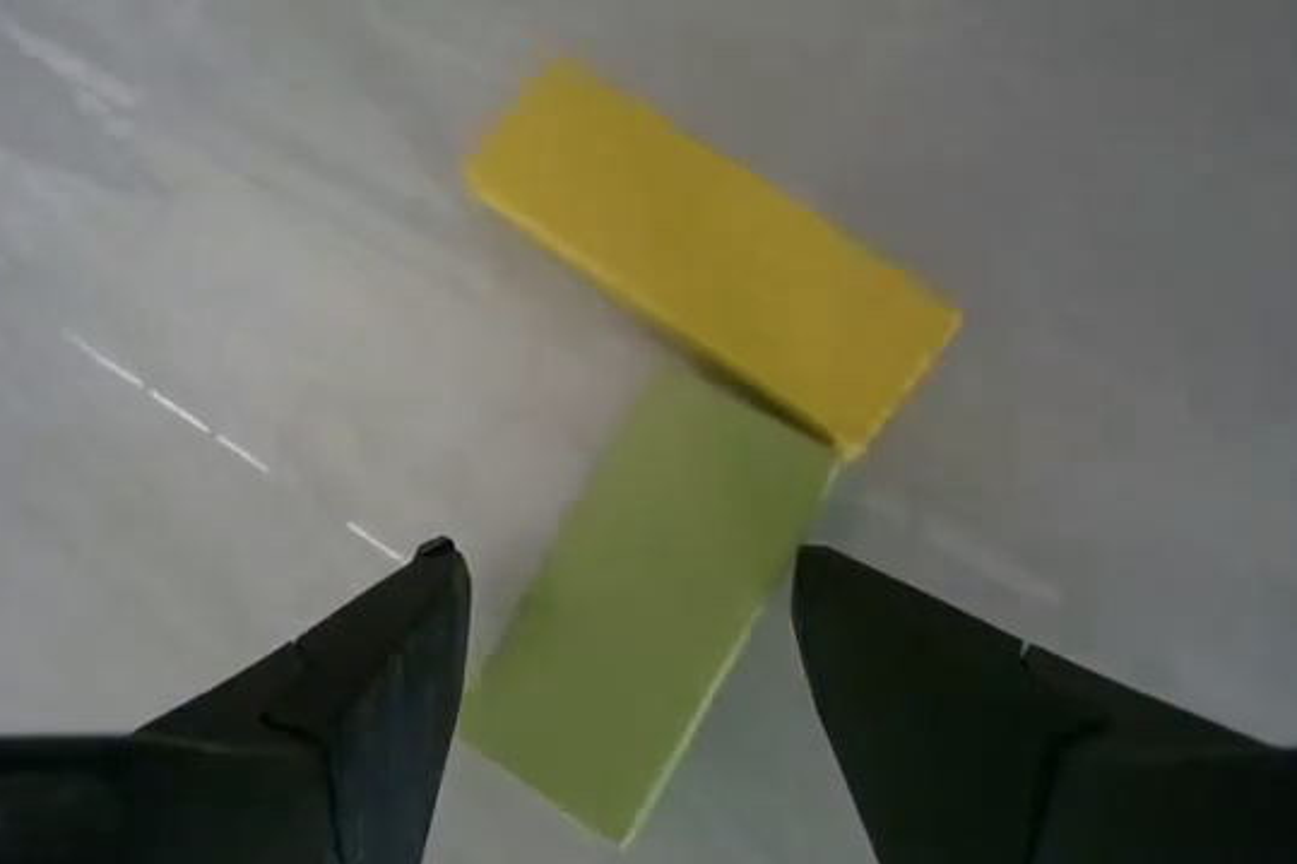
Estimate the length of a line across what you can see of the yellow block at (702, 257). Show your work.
Actual span ≈ 2.9 cm
Endpoints: (659, 321), (758, 178)
Span in pixels = √((758 - 659)² + (321 - 178)²) = 174 px
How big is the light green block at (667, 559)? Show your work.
Actual span ≈ 6.7 cm
Endpoints: (539, 789), (753, 406)
Span in pixels = √((753 - 539)² + (789 - 406)²) = 439 px
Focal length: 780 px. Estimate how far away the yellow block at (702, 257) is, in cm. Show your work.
Distance from the camera = focal length · actual span / span in pixels = 780 · 2.9 / 174 = 13.0 cm
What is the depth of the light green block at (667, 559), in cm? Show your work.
Distance from the camera = focal length · actual span / span in pixels = 780 · 6.7 / 439 = 11.9 cm
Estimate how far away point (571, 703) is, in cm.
11.8
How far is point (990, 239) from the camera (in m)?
0.126
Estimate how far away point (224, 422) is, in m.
0.151
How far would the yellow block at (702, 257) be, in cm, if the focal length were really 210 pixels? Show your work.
Distance from the camera = focal length · actual span / span in pixels = 210 · 2.9 / 174 = 3.5 cm
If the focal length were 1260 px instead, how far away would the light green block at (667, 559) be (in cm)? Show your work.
Distance from the camera = focal length · actual span / span in pixels = 1260 · 6.7 / 439 = 19.2 cm
